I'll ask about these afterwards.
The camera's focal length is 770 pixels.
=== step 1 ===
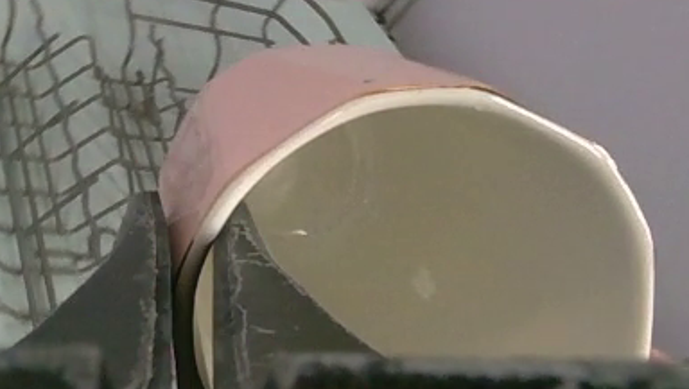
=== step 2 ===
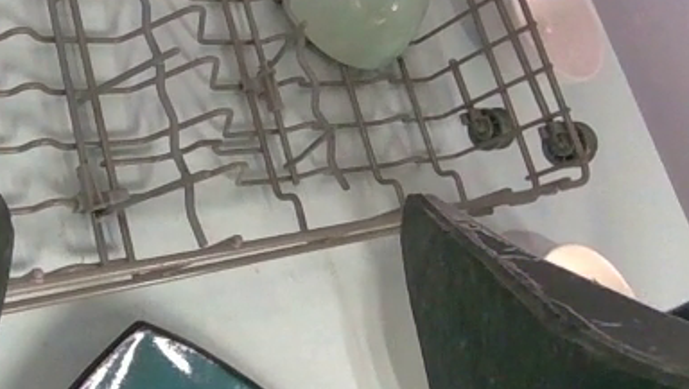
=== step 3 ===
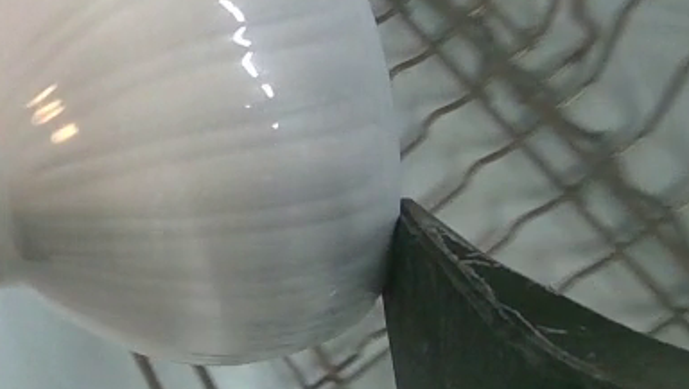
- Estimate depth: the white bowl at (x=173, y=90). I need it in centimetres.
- Approx. 11.2 cm
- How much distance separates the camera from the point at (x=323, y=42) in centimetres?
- Approx. 11.9 cm
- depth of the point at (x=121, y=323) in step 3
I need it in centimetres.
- Approx. 13.0 cm
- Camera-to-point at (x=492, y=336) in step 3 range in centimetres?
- Approx. 8.9 cm
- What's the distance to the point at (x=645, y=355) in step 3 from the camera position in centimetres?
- Approx. 8.1 cm
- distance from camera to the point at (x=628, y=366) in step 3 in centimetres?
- Approx. 7.6 cm
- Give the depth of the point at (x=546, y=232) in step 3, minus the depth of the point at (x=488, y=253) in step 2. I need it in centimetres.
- 22.1 cm
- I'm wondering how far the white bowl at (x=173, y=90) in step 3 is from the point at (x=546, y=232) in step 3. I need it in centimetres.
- Approx. 24.8 cm
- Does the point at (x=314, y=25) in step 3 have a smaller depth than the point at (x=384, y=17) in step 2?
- Yes
